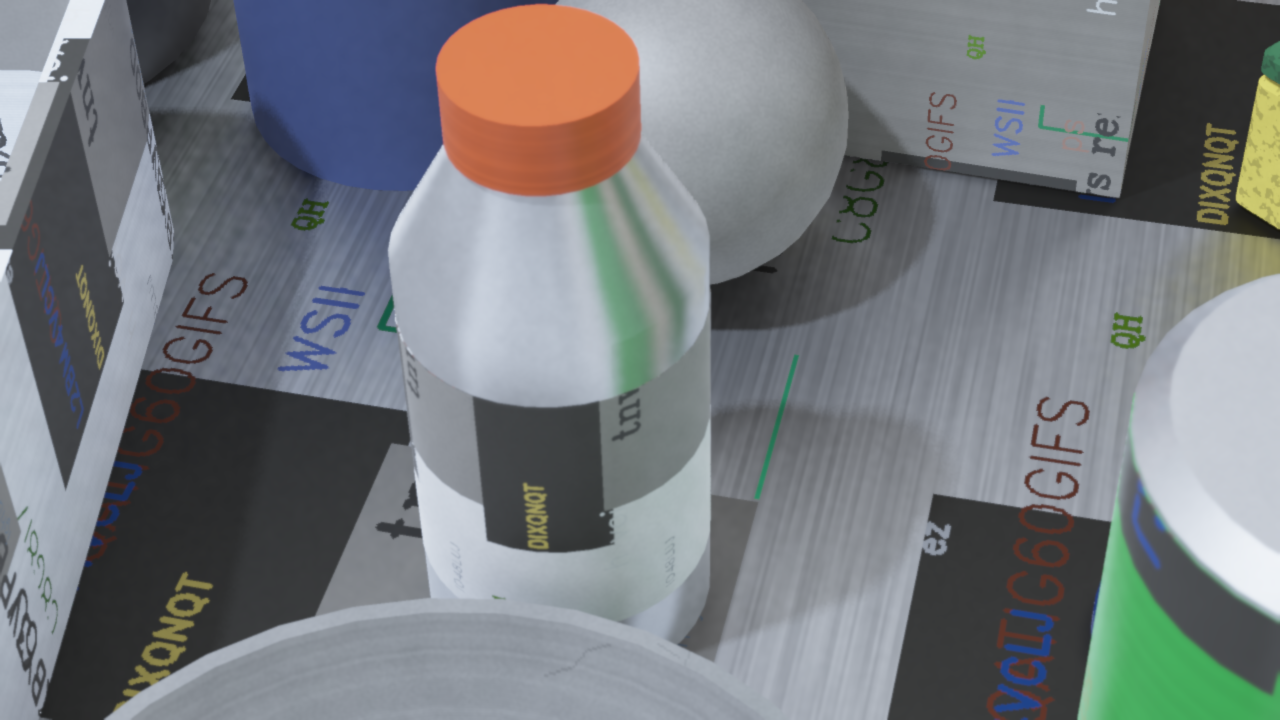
**Question:** Depth ordering question: the spot at [1216, 280] in front of the spot at [652, 433] relative to the camera? Reply YES or NO.
**Answer:** NO

**Question:** Find the distance between the bottle seen at [556, 332] and the camera. Report lengths in cm.
**Answer:** 35.0 cm

**Question:** Using depth, how far is the bottle seen at [556, 332] from the spot at [573, 388], in cm?
**Answer:** 1.1 cm

